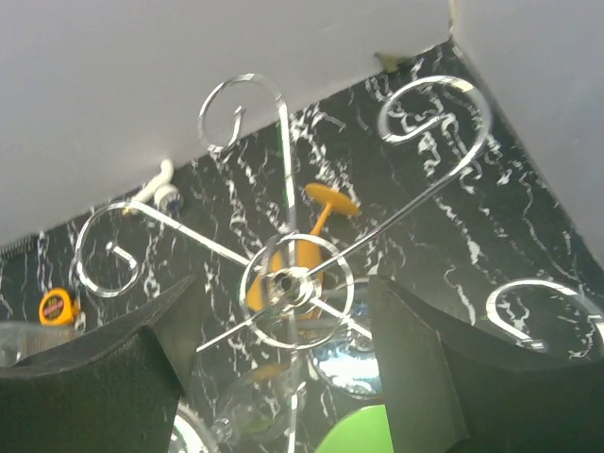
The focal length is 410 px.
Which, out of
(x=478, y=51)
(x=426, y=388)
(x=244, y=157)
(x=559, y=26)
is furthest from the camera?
(x=244, y=157)

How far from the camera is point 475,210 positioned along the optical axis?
0.511 metres

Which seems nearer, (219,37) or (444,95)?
(219,37)

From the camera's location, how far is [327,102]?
621 mm

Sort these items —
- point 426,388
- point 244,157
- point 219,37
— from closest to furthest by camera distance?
point 426,388, point 219,37, point 244,157

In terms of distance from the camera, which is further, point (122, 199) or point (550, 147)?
point (122, 199)

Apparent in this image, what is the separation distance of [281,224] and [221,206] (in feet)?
0.334

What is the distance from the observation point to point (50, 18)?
405 mm

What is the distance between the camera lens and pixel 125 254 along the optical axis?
0.609 metres

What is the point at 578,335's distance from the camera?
0.440 metres

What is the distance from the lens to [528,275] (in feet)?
1.549

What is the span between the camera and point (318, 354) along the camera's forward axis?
0.495m

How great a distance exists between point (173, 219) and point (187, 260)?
0.233ft

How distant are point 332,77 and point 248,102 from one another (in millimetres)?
130

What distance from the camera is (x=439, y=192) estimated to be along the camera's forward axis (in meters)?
0.531

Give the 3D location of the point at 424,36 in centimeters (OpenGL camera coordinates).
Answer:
(17.4, 27.2, -59.0)

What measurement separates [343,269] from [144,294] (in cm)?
29.8

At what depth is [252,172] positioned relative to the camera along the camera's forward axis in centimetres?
61.5

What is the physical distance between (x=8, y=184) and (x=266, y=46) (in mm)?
416

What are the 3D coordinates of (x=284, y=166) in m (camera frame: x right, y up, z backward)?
(-0.026, 0.088, -0.601)

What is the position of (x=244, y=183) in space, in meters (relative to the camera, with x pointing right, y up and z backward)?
(-0.086, 0.064, -0.611)

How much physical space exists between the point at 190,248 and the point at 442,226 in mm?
351

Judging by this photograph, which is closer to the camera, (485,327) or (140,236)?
(485,327)
